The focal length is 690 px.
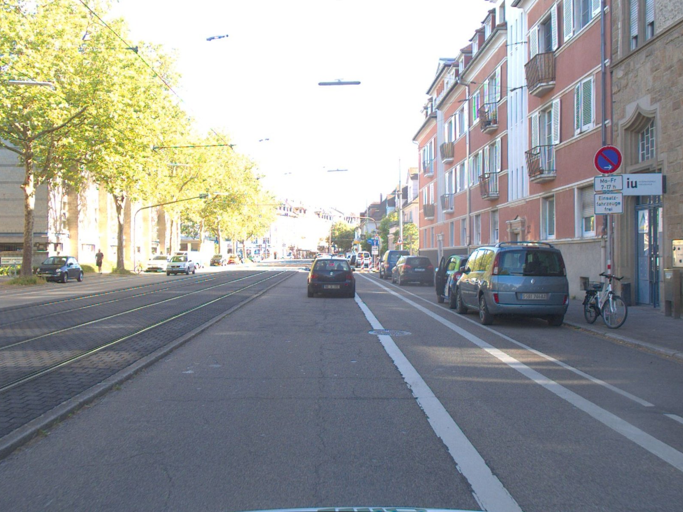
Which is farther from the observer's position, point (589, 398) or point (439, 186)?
point (439, 186)

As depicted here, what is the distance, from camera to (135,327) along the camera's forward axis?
42.6 ft

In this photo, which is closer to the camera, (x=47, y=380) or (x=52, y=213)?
(x=47, y=380)

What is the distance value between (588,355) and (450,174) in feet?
115

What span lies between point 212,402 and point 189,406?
0.27 m

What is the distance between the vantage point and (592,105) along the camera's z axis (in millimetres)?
20919

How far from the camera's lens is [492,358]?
415 inches

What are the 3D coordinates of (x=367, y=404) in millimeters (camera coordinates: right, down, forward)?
(271, 1458, 7114)

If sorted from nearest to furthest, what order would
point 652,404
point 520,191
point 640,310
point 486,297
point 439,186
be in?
point 652,404
point 486,297
point 640,310
point 520,191
point 439,186

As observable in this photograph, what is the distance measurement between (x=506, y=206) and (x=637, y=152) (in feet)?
40.4

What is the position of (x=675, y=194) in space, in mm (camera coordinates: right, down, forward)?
(7787, -1356, 16100)

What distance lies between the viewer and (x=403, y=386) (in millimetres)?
8217

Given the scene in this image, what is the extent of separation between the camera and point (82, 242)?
55.5 metres

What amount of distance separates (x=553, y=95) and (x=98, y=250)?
47.7 meters

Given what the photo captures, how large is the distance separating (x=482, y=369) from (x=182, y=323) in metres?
6.79

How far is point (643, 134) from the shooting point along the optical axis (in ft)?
61.3

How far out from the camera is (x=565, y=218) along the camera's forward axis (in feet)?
76.9

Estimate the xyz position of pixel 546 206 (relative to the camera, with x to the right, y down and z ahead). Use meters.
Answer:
(7.70, -1.76, 25.91)

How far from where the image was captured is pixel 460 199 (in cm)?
4177

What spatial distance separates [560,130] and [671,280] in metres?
9.14

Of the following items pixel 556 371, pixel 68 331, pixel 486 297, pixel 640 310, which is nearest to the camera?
pixel 556 371

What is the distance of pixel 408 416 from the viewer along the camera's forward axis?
21.7ft

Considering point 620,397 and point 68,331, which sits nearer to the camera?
point 620,397
